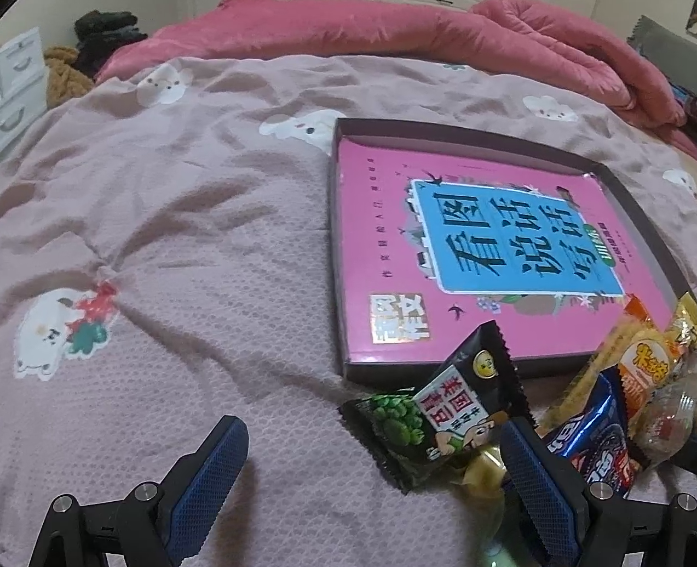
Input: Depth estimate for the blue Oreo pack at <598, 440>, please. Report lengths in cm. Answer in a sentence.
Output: The blue Oreo pack at <598, 440> sits 9.5 cm from the camera.
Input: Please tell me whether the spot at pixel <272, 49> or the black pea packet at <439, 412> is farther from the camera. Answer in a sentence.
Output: Comparing the black pea packet at <439, 412> and the spot at pixel <272, 49>, the more distant object is the spot at pixel <272, 49>.
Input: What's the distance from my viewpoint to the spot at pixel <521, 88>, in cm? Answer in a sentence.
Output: The spot at pixel <521, 88> is at a depth of 41.7 cm.
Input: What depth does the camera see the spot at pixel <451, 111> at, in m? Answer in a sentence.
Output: The z-distance from the camera to the spot at pixel <451, 111> is 0.347 m.
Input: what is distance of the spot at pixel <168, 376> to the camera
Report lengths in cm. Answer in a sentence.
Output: In camera coordinates, the spot at pixel <168, 376> has a depth of 14.8 cm.
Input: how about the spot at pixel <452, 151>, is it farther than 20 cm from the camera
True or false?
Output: True.
